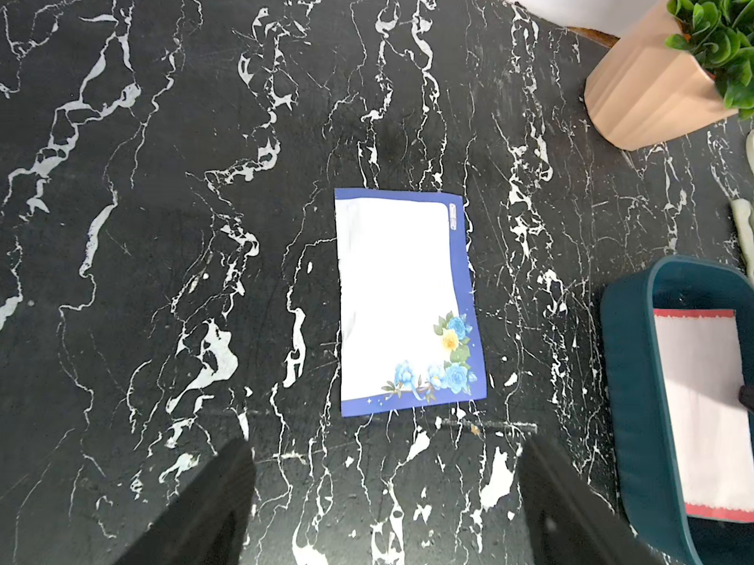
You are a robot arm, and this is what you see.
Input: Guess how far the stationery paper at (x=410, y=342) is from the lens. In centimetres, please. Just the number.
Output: 30.2
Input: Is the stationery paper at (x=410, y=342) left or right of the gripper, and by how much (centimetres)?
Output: 1.7 right
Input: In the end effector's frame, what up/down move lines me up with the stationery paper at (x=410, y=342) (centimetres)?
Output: 11.5 down
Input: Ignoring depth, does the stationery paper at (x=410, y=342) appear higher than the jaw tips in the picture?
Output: yes
